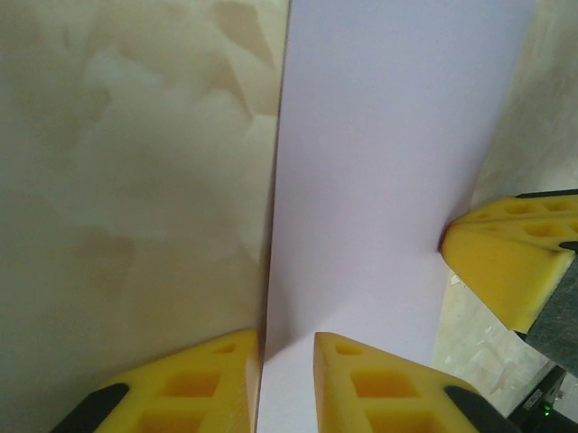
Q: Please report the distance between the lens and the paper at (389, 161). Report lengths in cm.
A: 10.5 centimeters.
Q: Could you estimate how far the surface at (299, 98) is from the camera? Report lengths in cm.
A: 7.9 centimeters.
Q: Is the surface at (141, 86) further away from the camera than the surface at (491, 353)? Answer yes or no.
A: No.
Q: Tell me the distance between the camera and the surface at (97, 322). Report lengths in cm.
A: 6.6 centimeters.
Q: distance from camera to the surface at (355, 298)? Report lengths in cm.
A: 11.6 centimeters.
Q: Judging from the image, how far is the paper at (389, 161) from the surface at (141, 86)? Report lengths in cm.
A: 7.2 centimeters.
